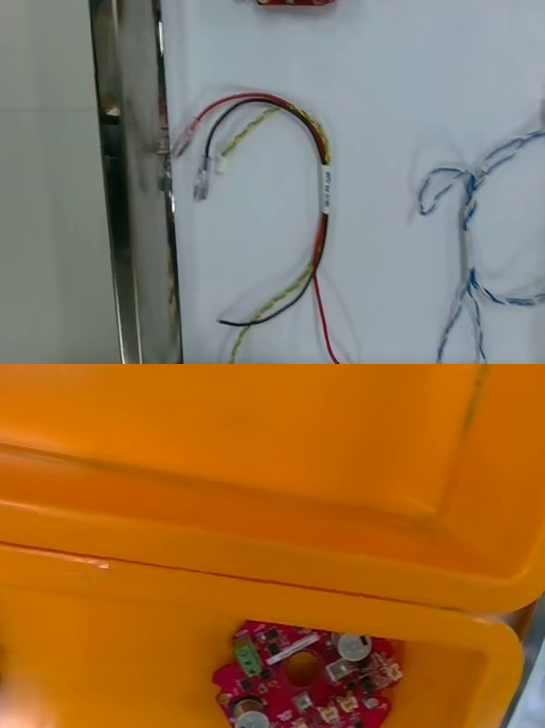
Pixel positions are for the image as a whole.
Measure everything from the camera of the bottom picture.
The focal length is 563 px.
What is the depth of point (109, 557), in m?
0.19
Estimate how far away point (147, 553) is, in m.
0.19
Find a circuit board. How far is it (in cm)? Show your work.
Position in the image: (307, 693)
Opposite edges: (216, 685), (389, 709)
Apparent size = √((389 − 216)² + (709 − 685)²) = 175 px
Real size ≈ 9.2 cm
Depth = focal length × real size / apparent size = 563 × 9.2 / 175 = 29.6 cm
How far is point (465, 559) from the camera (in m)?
0.23
